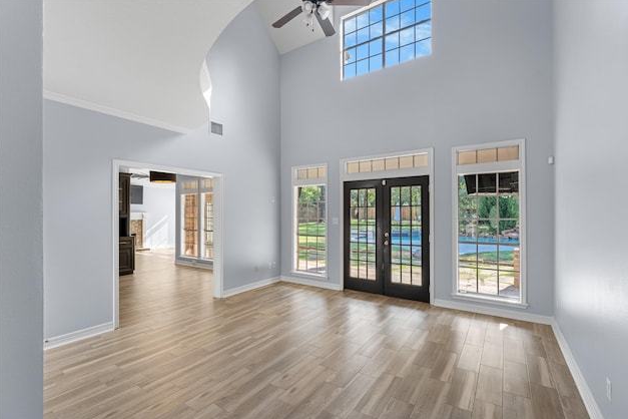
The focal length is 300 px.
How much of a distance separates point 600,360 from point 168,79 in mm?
4604

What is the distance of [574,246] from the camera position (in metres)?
2.85

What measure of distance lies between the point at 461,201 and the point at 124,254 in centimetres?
747

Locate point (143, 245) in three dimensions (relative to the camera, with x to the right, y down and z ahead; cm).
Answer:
(-759, 159, 1350)

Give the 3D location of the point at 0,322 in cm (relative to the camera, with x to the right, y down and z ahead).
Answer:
(-76, 27, 73)

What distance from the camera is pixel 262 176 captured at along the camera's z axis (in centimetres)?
632

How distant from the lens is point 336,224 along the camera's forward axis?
5993 mm

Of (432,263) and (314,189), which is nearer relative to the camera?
(432,263)

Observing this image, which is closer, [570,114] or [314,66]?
[570,114]

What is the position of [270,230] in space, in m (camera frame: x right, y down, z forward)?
(-0.92, 0.44, 6.49)

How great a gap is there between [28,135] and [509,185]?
16.7 feet

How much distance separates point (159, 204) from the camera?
14.5 m

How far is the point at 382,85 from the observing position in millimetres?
5506

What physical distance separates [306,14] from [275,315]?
169 inches

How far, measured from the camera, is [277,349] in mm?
3333

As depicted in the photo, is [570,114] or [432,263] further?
[432,263]

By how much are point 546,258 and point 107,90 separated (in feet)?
19.5

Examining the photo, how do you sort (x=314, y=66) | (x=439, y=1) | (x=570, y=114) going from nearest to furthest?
(x=570, y=114) → (x=439, y=1) → (x=314, y=66)

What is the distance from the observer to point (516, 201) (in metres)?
4.36

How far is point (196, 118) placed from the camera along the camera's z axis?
448 centimetres

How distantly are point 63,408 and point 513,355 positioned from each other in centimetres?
414

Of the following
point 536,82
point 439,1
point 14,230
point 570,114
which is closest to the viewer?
point 14,230

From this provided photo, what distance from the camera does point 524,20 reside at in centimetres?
425
